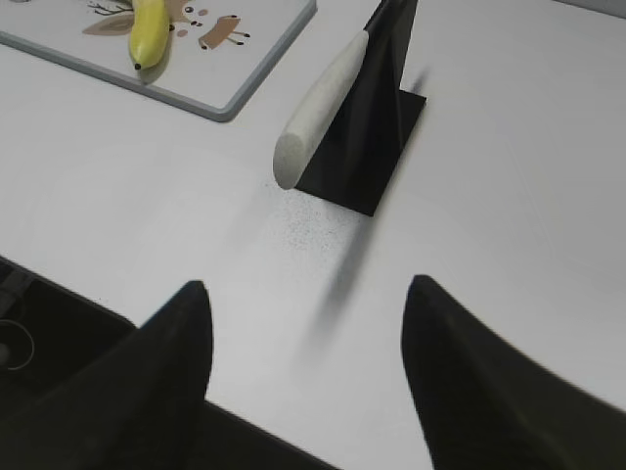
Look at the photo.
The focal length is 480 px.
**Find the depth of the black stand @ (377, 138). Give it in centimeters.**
42.8 centimeters

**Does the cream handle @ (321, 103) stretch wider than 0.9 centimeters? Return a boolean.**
true

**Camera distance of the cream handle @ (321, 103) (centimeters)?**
27.6 centimeters

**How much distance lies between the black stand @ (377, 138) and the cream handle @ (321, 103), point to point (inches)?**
6.3 inches

